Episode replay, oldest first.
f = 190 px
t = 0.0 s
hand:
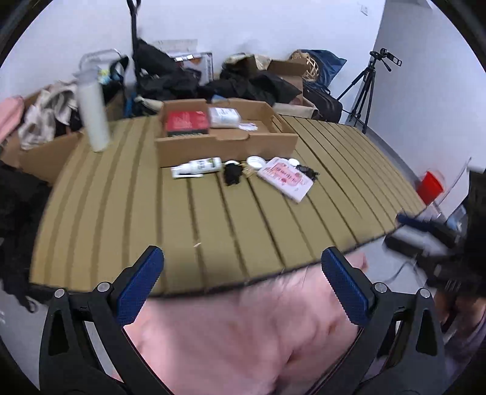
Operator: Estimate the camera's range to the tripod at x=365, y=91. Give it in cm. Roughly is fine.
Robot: In camera coordinates, the tripod at x=365, y=91 has a depth of 96 cm.
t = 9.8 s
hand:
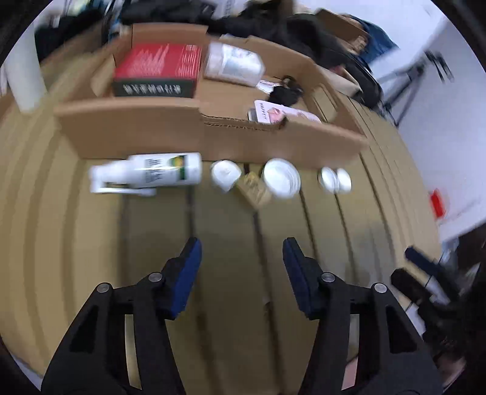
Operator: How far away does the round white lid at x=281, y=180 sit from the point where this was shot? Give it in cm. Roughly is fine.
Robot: The depth of the round white lid at x=281, y=180 is 17 cm.
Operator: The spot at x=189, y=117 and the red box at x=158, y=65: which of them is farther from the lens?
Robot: Between the spot at x=189, y=117 and the red box at x=158, y=65, the one lying at greater depth is the red box at x=158, y=65.
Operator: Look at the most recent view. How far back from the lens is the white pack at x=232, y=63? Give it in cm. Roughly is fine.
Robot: From the lens, the white pack at x=232, y=63 is about 21 cm away.
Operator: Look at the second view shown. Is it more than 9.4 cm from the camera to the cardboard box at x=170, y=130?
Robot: yes
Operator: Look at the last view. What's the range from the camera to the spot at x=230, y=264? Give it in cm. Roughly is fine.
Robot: The spot at x=230, y=264 appears at a camera distance of 14 cm.
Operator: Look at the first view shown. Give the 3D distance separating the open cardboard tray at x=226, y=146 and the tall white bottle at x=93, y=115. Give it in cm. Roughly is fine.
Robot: A straight line from the open cardboard tray at x=226, y=146 to the tall white bottle at x=93, y=115 would be 33 cm long.
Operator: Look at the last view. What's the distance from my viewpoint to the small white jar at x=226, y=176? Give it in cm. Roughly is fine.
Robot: The photo places the small white jar at x=226, y=176 at a depth of 17 cm.
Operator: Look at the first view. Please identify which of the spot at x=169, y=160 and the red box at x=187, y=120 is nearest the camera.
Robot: Looking at the spot at x=169, y=160 and the red box at x=187, y=120, what sits nearer the lens is the spot at x=169, y=160.
